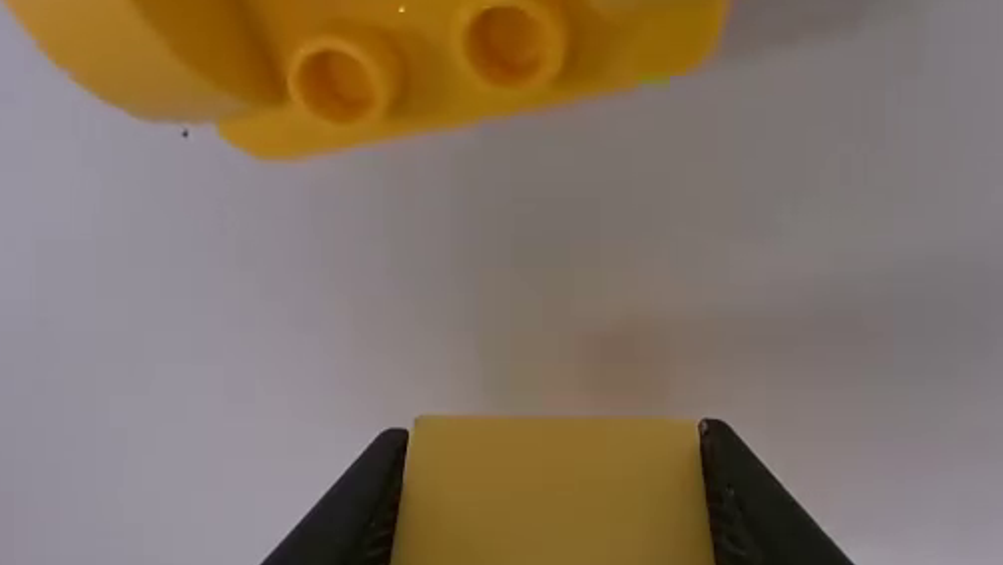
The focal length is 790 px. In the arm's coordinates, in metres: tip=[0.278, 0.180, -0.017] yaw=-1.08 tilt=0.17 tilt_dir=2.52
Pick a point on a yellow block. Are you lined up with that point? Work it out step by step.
Yellow block: pixel (553, 512)
Going straight down, the gripper lands at: (570, 358)
Offset right in the picture ~ 0.003 m
Offset up in the picture ~ 0.010 m, ignoring height (the point only appears below the landing spot because of the viewpoint)
Picture right, in the arm's axes = (cos(yaw), sin(yaw)) = (cos(-1.08), sin(-1.08)) = (0.471, -0.882)
Picture up, in the arm's axes = (-sin(yaw), cos(yaw)) = (0.882, 0.471)
Move = offset right * picture right + offset up * picture up = 0.003 * (0.471, -0.882) + 0.010 * (0.882, 0.471) = (0.010, 0.002) m
Goal = tip + move = (0.278, 0.180) + (0.010, 0.002) = (0.288, 0.182) m
Length of the move = sqrt(0.010**2 + 0.002**2) = 0.010 m
Lined up (within 0.02 m)? 0.010 < 0.02, so yes
